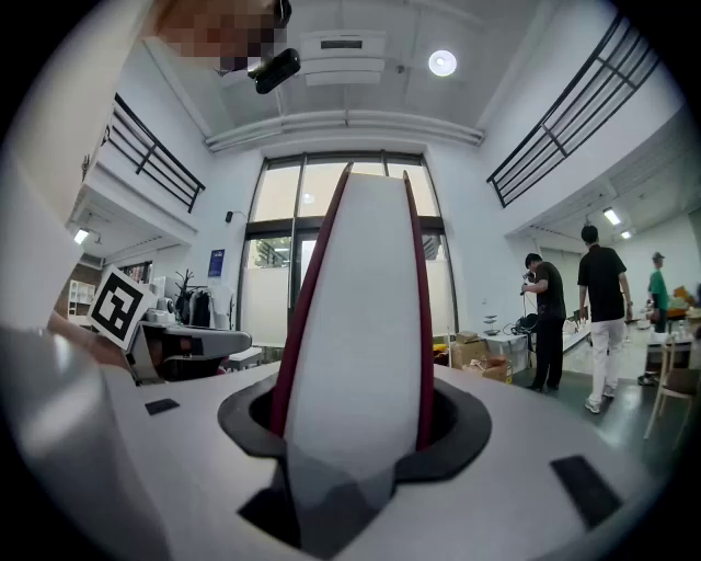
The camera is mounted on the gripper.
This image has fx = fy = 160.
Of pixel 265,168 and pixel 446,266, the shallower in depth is pixel 446,266.
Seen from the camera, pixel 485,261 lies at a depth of 2.31 meters.
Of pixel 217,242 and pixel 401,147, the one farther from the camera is pixel 401,147.
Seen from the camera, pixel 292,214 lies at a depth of 2.77 meters.
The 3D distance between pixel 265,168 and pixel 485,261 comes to 4.73 meters.
